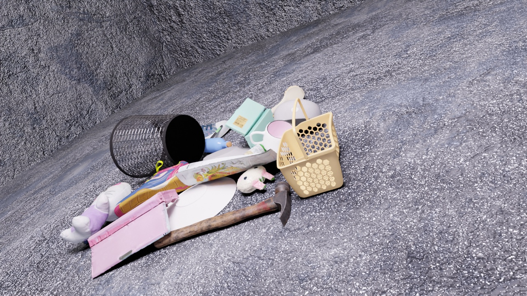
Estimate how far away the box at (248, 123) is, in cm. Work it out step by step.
Edges: (271, 109), (245, 140)
Real span ~ 12.1 cm
Span in pixels = sqrt((271 - 245)**2 + (140 - 109)**2) = 40 px
Focal length ~ 380 px
Depth = focal length * real span / span in pixels = 380 * 12.1 / 40 = 115.0 cm
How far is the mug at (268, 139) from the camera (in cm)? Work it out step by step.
Edges: (247, 151), (291, 125)
Real span ~ 13.4 cm
Span in pixels = sqrt((291 - 247)**2 + (151 - 125)**2) = 51 px
Depth = focal length * real span / span in pixels = 380 * 13.4 / 51 = 99.8 cm
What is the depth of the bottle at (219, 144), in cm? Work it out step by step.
Edges: (204, 145), (231, 144)
Real span ~ 8.8 cm
Span in pixels = sqrt((231 - 204)**2 + (145 - 144)**2) = 27 px
Depth = focal length * real span / span in pixels = 380 * 8.8 / 27 = 123.9 cm
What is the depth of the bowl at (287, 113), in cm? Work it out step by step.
Edges: (274, 120), (314, 102)
Real span ~ 12.2 cm
Span in pixels = sqrt((314 - 274)**2 + (120 - 102)**2) = 44 px
Depth = focal length * real span / span in pixels = 380 * 12.2 / 44 = 105.4 cm
